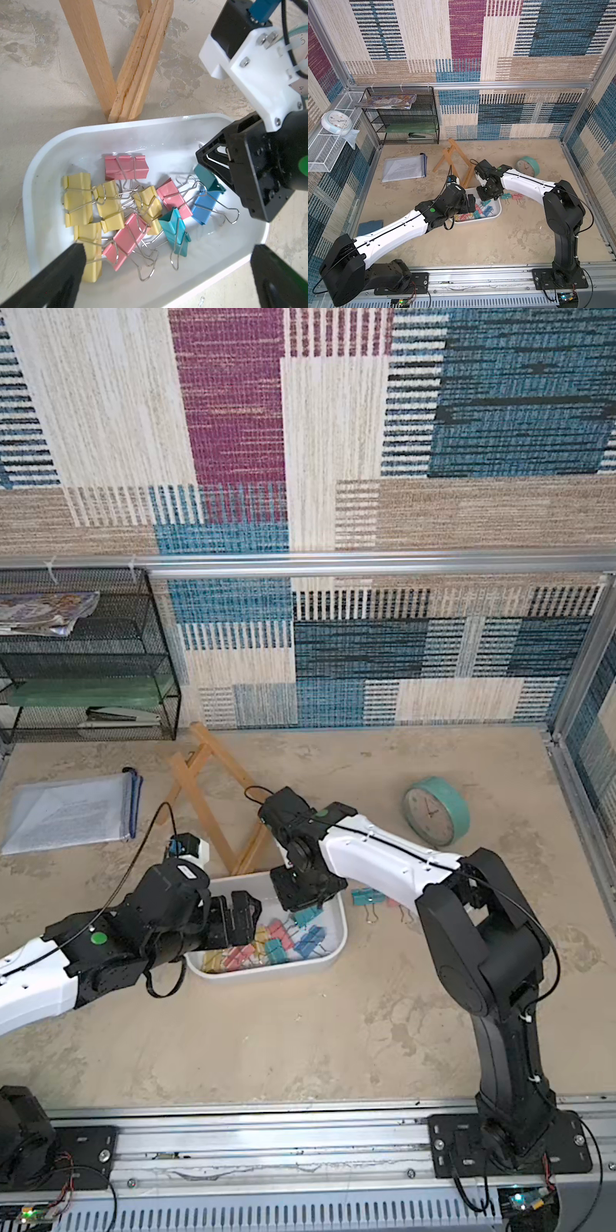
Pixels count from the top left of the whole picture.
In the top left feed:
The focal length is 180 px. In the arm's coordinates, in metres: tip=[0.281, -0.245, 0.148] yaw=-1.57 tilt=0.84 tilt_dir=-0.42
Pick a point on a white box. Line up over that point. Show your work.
White box: at (30, 207)
Where the gripper would land: (128, 228)
Error right in the picture ~ -0.082 m
Error up in the picture ~ 0.022 m
Picture right, in the arm's axes = (cos(yaw), sin(yaw)) = (cos(-1.57), sin(-1.57)) = (0.001, -1.000)
Picture up, in the arm's axes = (-sin(yaw), cos(yaw)) = (1.000, 0.001)
Move = error right * picture right + error up * picture up = -0.082 * (0.001, -1.000) + 0.022 * (1.000, 0.001) = (0.022, 0.082) m
New position = tip + move = (0.281, -0.245) + (0.022, 0.082) = (0.303, -0.163) m
Length of the move = sqrt(0.022**2 + 0.082**2) = 0.085 m
Lined up before moving (within 0.02 m)? 0.085 >= 0.02, so no
